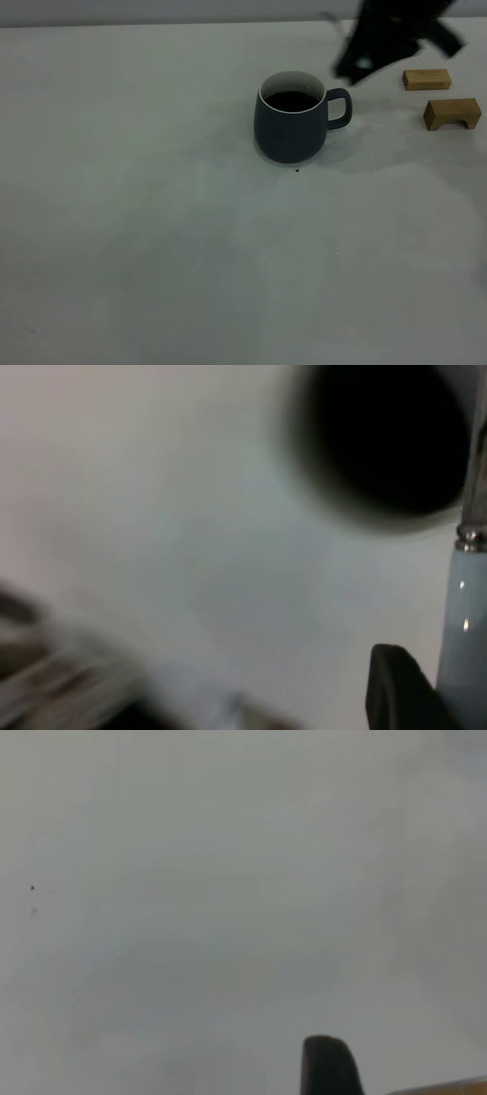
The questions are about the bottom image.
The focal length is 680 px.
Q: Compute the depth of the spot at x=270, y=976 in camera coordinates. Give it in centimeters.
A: Relative to the camera, the spot at x=270, y=976 sits at a depth of 50.2 centimeters.
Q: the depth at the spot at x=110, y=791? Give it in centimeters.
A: The range from the camera to the spot at x=110, y=791 is 58.0 centimeters.
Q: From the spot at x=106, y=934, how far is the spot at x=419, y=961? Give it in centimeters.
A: Taking depth into account, the spot at x=106, y=934 and the spot at x=419, y=961 are 23.6 centimeters apart.
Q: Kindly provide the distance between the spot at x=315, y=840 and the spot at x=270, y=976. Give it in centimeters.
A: The 3D distance between the spot at x=315, y=840 and the spot at x=270, y=976 comes to 12.7 centimeters.
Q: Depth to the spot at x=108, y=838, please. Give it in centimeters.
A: The range from the camera to the spot at x=108, y=838 is 55.8 centimeters.
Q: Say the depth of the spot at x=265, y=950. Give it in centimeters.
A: The z-distance from the camera to the spot at x=265, y=950 is 51.2 centimeters.
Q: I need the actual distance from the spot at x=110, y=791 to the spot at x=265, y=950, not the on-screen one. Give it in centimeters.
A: The 3D distance between the spot at x=110, y=791 and the spot at x=265, y=950 comes to 19.8 centimeters.
